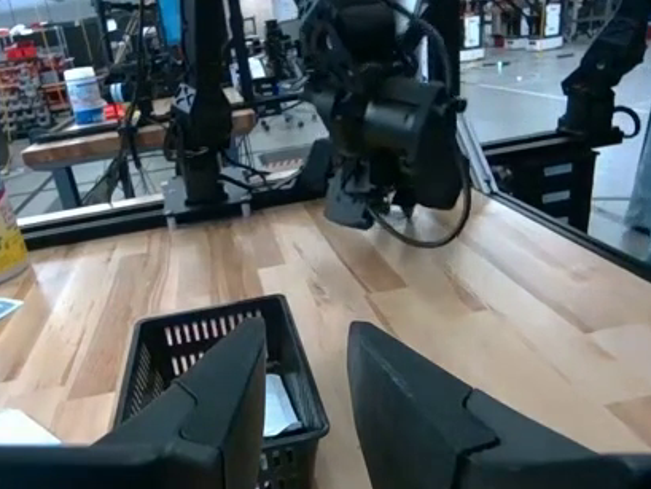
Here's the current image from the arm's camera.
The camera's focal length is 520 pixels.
the spot at pixel (225, 128)-the spot at pixel (140, 378) closer to camera: The spot at pixel (140, 378).
the spot at pixel (435, 293)-the spot at pixel (417, 473) closer to camera: The spot at pixel (417, 473).
estimated 3D distance, the spot at pixel (225, 128) to the spot at pixel (366, 274): 12 inches.
the spot at pixel (385, 39) range from camera: 18 inches.
the spot at pixel (366, 274) z distance from camera: 21 inches.
camera depth of the spot at pixel (343, 85): 18 inches.
